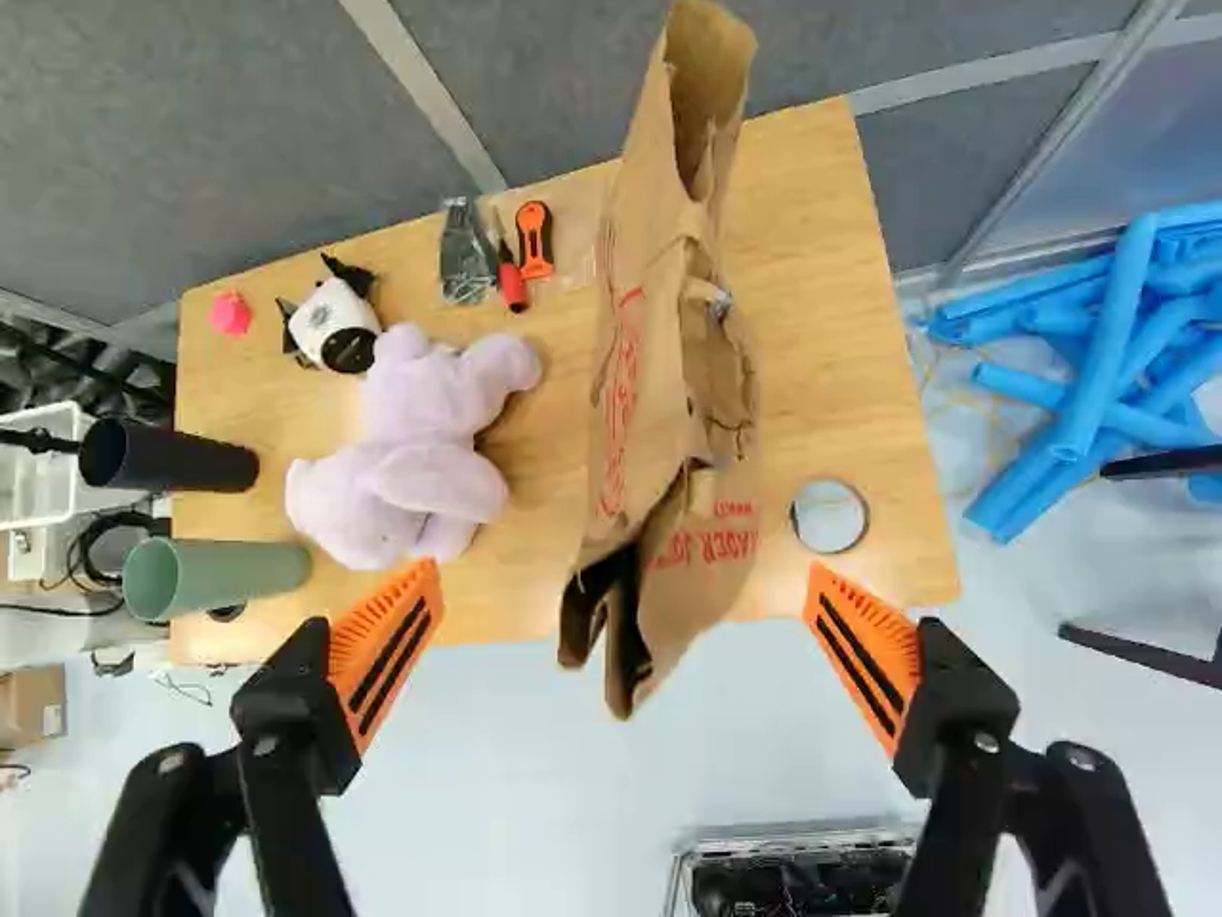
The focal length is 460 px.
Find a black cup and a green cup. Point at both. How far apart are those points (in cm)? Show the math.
Black cup: pixel (168, 455), depth ≈ 54.7 cm
Green cup: pixel (216, 575), depth ≈ 50.5 cm
Difference in the image plane ≈ 16.9 cm
Depth difference = 54.7 - 50.5 = 4.2 cm
Straight-line distance = √(difference in the image plane² + depth difference²) = √(16.9² + 4.2²) = 17.4 cm
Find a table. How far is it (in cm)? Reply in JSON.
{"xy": [848, 289], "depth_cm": 52.1}
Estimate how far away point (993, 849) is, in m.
0.084
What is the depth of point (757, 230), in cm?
55.3
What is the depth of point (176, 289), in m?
0.786
